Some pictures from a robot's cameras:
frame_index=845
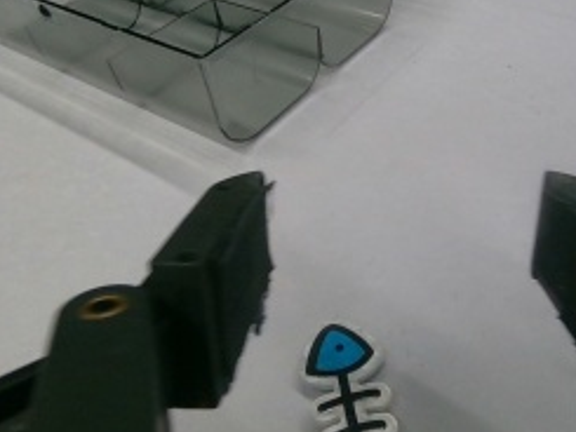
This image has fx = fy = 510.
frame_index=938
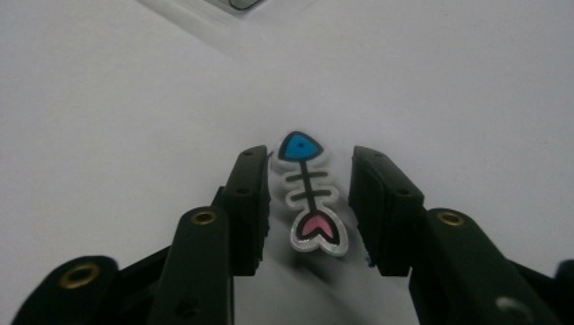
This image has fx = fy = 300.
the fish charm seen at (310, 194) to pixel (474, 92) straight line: 0.10 meters.
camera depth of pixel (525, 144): 0.12 meters.
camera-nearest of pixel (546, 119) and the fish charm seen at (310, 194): The fish charm seen at (310, 194).
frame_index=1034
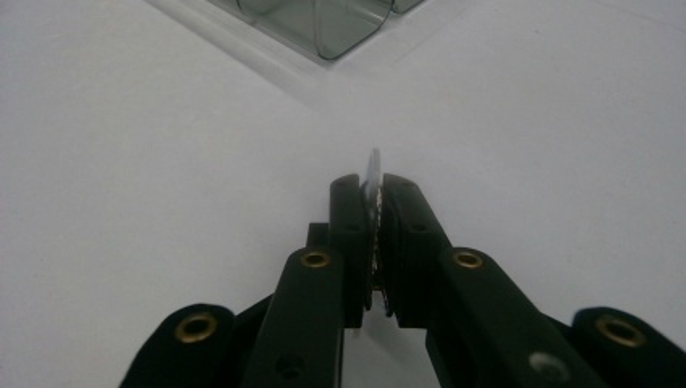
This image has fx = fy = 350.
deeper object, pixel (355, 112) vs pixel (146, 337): Pixel (355, 112).
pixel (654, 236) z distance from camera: 0.13 meters.
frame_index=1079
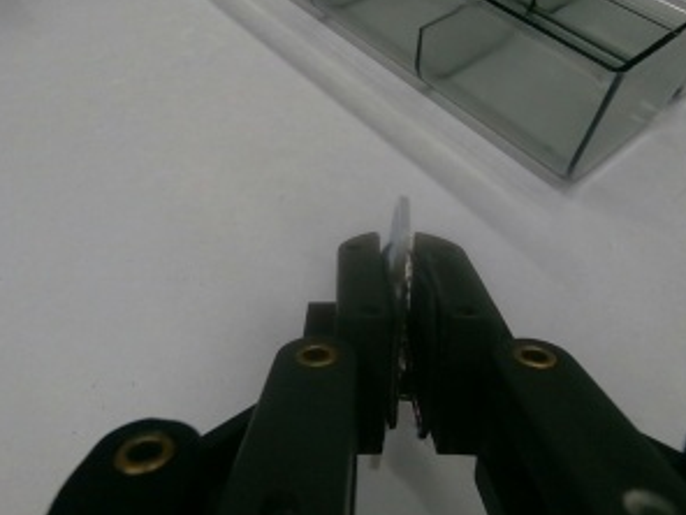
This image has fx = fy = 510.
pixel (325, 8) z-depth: 0.20 meters.
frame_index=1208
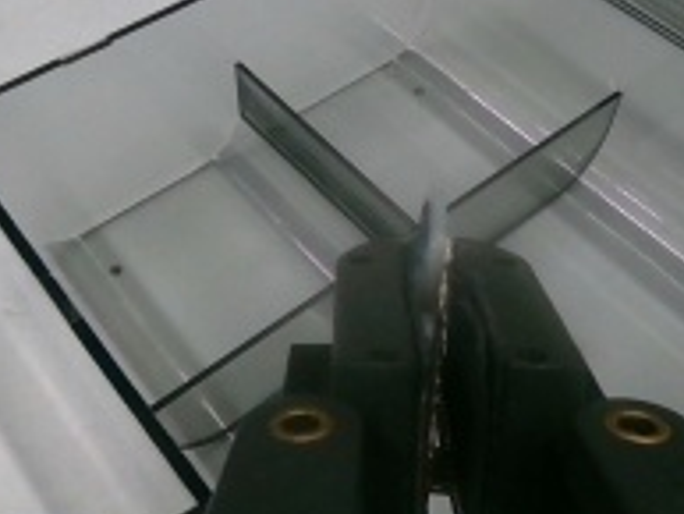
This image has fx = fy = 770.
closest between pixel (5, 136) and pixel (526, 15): Pixel (5, 136).
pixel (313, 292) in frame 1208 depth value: 0.17 meters.
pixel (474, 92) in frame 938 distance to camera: 0.14 meters.
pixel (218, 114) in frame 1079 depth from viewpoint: 0.17 meters.
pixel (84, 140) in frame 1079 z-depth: 0.17 meters.
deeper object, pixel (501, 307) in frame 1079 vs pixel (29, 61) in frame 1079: Pixel (29, 61) in frame 1079.
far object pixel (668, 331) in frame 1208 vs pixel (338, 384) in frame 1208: Pixel (668, 331) in frame 1208.
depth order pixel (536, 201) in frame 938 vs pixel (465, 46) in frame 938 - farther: Pixel (465, 46) in frame 938.
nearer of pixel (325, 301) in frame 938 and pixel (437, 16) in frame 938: Pixel (325, 301) in frame 938.
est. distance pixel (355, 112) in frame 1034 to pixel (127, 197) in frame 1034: 0.10 meters.
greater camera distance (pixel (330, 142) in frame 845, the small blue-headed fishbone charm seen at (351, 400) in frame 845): Pixel (330, 142) in frame 845.
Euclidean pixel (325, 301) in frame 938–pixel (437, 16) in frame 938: 0.17 meters.
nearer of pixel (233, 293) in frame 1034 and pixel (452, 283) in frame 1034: Pixel (452, 283) in frame 1034.
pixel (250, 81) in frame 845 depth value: 0.19 meters.
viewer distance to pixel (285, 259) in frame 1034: 0.12 meters.
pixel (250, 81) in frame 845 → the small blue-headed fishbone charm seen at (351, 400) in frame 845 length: 0.12 meters.
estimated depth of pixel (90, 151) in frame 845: 0.22 meters.
